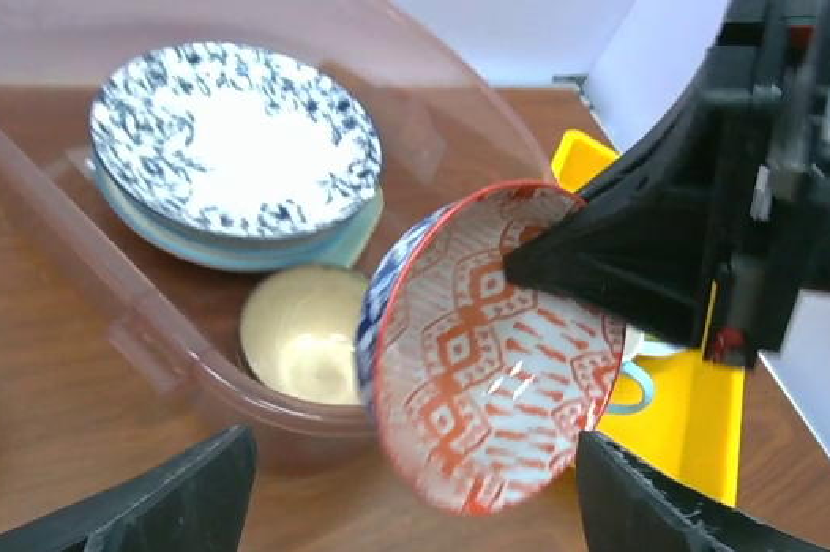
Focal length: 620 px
**Question:** Is the red patterned bowl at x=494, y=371 less than 0.3 meters from the gripper's fingertips? Reply YES or NO.
**Answer:** YES

